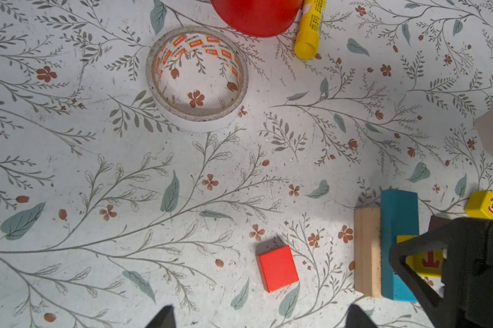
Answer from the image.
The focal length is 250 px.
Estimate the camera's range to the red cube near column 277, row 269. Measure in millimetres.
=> The camera sees the red cube near column 277, row 269 at a depth of 218 mm.
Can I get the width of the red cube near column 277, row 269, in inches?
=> The breadth of the red cube near column 277, row 269 is about 1.2 in.
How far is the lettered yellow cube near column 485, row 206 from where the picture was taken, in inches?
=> The distance between the lens and the lettered yellow cube near column 485, row 206 is 11.1 in.
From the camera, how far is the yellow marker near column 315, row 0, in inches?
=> Measured from the camera, the yellow marker near column 315, row 0 is 10.8 in away.
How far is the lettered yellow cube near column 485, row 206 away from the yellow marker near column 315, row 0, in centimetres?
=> A straight line from the lettered yellow cube near column 485, row 206 to the yellow marker near column 315, row 0 would be 28.8 cm long.
